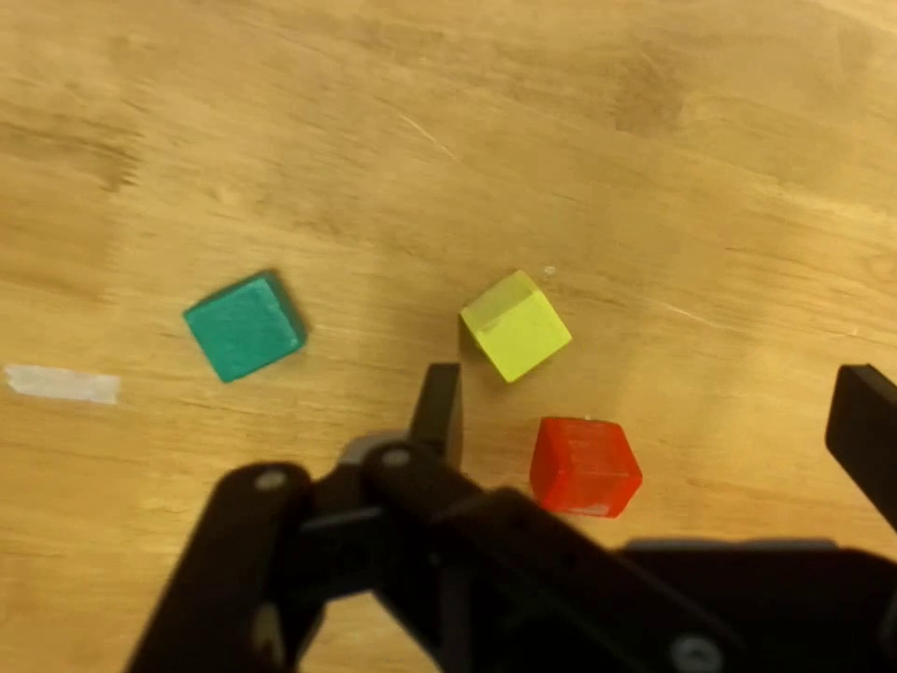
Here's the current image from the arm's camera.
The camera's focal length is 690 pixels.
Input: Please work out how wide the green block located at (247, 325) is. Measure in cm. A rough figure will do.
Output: 4 cm
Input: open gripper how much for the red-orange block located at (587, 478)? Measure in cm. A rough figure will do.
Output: 5 cm
